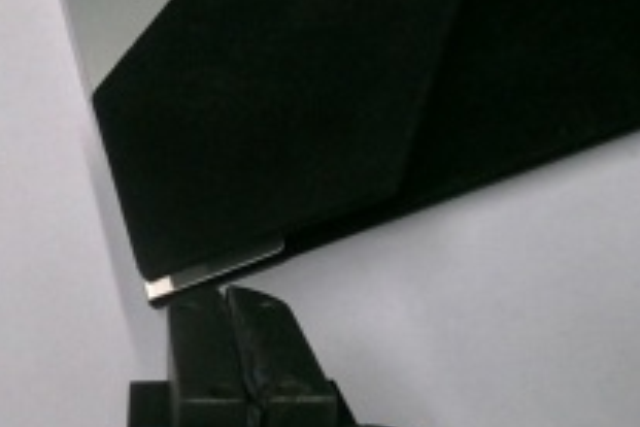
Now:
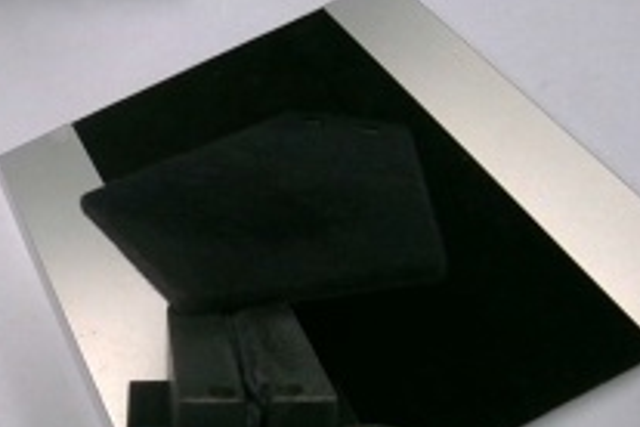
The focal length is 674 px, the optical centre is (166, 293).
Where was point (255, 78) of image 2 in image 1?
out of view
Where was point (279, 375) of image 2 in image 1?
on the gripper
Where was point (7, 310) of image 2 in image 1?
[12, 6]
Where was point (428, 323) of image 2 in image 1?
[509, 12]
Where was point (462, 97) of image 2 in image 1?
out of view
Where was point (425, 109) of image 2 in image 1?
out of view
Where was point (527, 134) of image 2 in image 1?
out of view
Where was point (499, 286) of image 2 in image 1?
out of view
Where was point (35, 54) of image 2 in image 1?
out of view
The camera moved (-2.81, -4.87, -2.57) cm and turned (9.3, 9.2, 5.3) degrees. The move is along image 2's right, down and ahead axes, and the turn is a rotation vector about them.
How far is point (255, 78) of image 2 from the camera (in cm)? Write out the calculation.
Same point in image 1: out of view, so can't triangulate
Depth ≈ 23.9 cm
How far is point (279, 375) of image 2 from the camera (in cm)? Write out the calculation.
Same point in image 1: it moves with the camera, so can't triangulate
Depth ≈ 8.2 cm
